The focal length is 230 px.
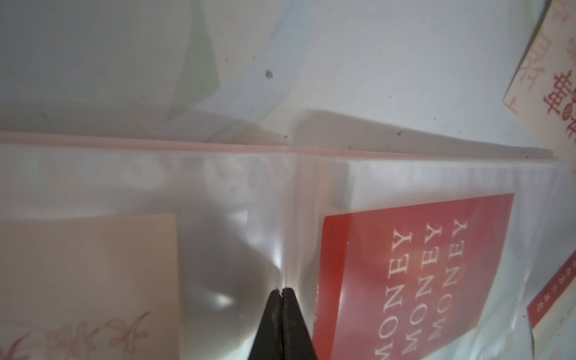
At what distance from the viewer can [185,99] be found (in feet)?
0.255

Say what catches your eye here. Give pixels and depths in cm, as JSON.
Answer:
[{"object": "MONEY card", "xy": [413, 283], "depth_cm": 11.9}, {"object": "cream card", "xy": [73, 277], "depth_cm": 6.3}, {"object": "photo album", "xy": [235, 204], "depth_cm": 8.4}]

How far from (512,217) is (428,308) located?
8.4cm

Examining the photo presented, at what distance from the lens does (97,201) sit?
6.4 cm

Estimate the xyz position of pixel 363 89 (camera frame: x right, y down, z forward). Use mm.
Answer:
(34, -38, 101)

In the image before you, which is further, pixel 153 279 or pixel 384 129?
pixel 384 129

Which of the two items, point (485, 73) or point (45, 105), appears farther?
point (485, 73)

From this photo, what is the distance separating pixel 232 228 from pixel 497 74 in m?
0.169

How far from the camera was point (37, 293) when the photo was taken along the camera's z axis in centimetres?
6.1

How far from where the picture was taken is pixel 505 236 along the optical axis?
0.151 meters

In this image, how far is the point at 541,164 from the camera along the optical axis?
155mm

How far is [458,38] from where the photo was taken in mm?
116

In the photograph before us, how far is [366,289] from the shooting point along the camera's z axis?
10.8cm

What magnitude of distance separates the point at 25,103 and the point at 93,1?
0.034 m

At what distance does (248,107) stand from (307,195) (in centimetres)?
4.1

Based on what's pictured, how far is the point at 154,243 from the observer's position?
0.230ft

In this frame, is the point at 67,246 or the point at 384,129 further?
the point at 384,129

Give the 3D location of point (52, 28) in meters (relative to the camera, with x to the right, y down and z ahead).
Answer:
(-0.067, -0.040, 0.062)
